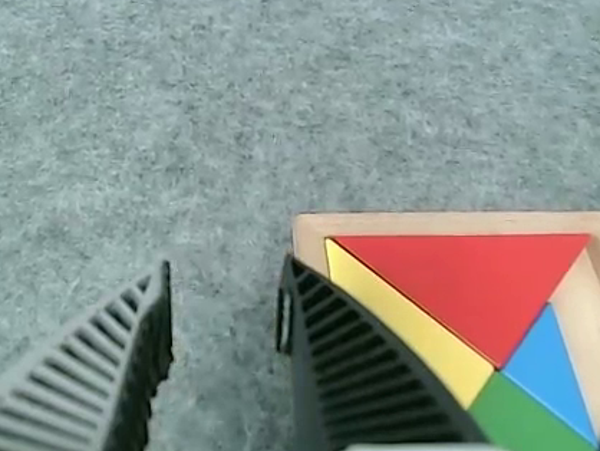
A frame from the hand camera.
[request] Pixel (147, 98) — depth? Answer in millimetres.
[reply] It's 267 millimetres away.
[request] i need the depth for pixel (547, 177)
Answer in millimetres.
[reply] I'd say 272 millimetres.
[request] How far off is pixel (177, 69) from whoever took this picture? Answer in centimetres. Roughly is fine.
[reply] 28 centimetres, roughly.
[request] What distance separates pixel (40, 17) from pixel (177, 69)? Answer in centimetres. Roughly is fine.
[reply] approx 7 centimetres
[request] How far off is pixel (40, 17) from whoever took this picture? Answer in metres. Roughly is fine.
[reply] I'd estimate 0.29 metres.
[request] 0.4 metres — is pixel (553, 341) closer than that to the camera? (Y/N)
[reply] Y
